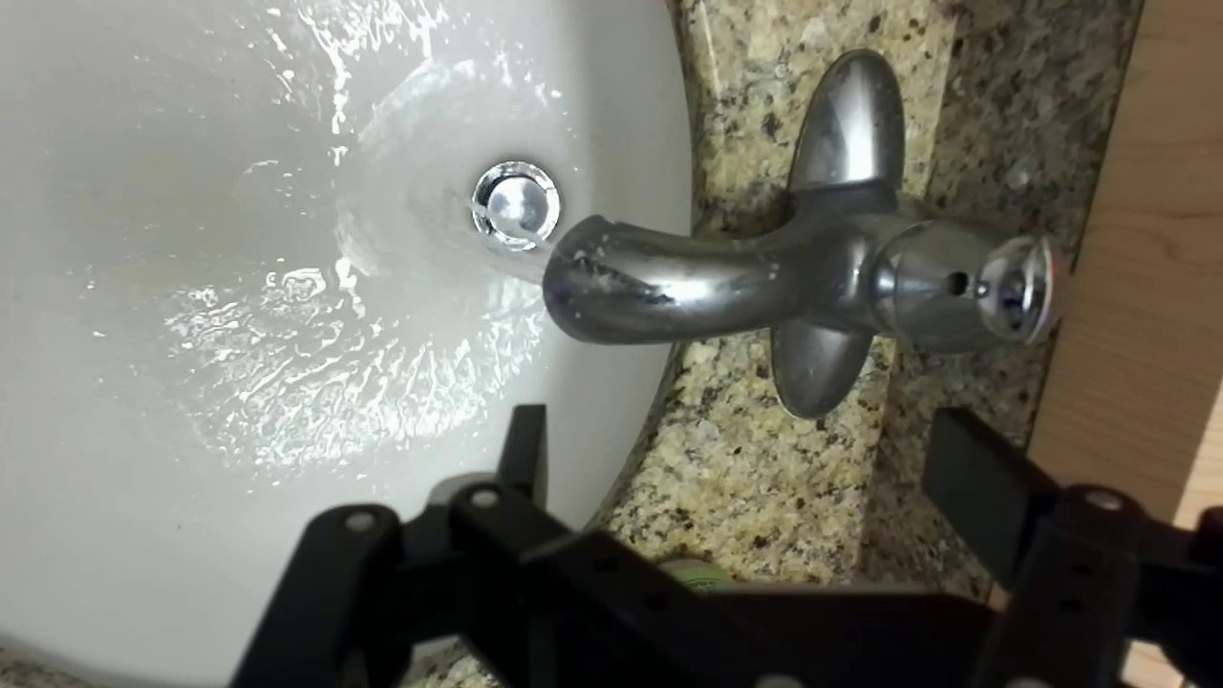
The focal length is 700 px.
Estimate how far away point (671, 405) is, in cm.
31.9
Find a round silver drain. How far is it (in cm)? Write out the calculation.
Location: (516, 199)
Edge pixels: (478, 181), (555, 225)
Span in the image = √((555 − 478)² + (225 − 181)²) = 89 px
Actual span ≈ 5.2 cm
Distance = focal length × actual span ÷ span in the image = 700 × 5.2 ÷ 89 = 40.9 cm
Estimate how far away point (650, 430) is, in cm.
32.8
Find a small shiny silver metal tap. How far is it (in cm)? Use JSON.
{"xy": [868, 268], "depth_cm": 24.8}
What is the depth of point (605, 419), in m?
0.360
